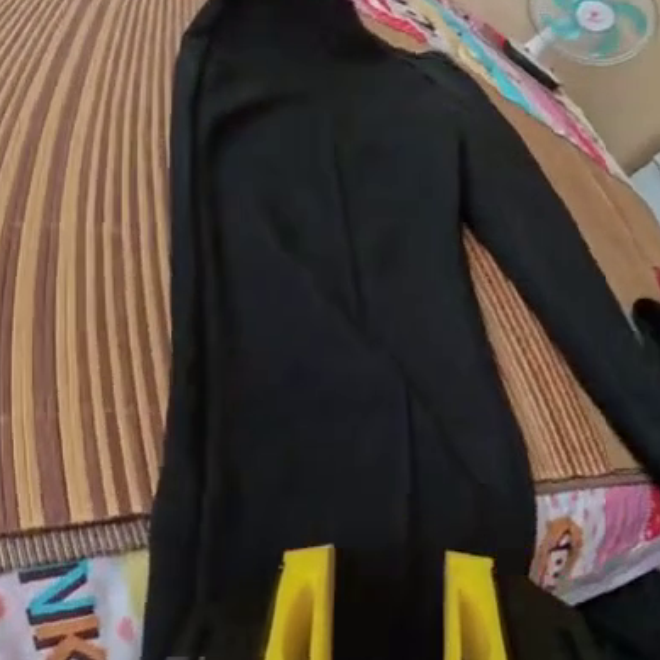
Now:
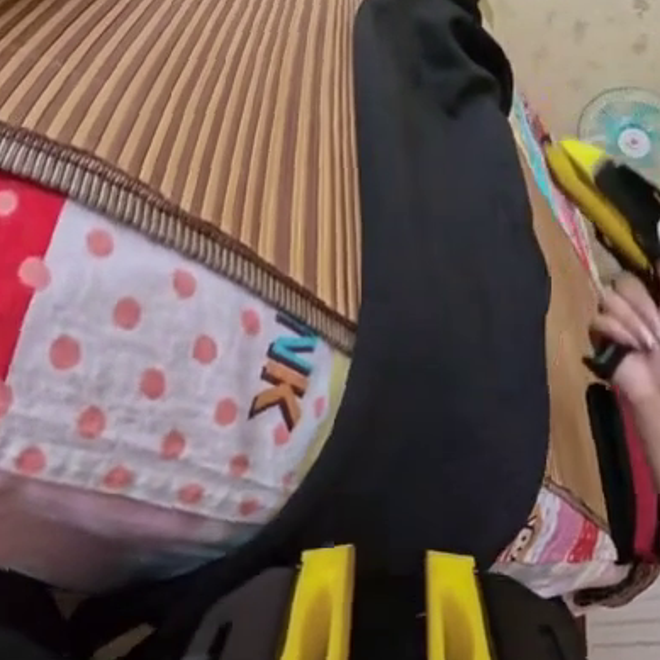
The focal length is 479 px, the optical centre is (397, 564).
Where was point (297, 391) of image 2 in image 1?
[87, 633]
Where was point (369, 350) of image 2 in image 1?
[167, 523]
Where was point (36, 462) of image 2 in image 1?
out of view
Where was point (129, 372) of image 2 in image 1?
out of view
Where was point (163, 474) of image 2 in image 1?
out of view
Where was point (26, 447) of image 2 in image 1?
out of view
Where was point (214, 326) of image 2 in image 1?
out of view
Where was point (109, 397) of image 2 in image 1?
out of view
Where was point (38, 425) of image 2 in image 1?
out of view
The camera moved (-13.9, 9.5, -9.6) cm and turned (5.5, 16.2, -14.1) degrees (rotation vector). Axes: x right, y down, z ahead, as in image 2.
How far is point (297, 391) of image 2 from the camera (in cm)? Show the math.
Same point in image 1: (87, 633)
Lens distortion: too large to triangulate
Depth by eye ≈ 23.5 cm
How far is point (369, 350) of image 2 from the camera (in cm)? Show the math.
Same point in image 1: (167, 523)
Lens distortion: too large to triangulate
Depth by eye ≈ 27.1 cm
